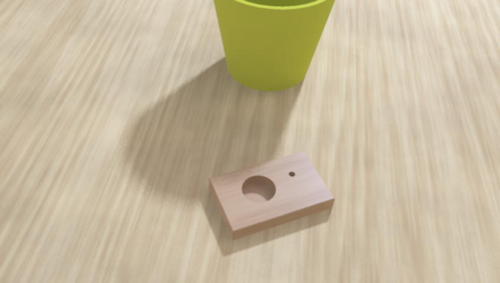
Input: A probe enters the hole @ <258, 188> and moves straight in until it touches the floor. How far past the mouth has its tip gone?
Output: Approximately 0.7 cm
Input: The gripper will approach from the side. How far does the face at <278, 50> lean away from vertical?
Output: Approximately 10 deg
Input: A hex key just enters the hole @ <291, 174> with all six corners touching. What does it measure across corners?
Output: Approximately 0.4 cm
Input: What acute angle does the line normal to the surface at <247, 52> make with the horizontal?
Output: Approximately 10 deg
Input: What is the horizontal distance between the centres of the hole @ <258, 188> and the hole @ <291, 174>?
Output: Approximately 2.4 cm
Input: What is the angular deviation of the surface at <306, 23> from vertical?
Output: Approximately 10 deg
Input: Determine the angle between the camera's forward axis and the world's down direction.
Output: Approximately 43 deg
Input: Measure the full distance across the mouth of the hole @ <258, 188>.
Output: Approximately 2.0 cm
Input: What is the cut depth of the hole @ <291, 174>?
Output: Approximately 0.3 cm
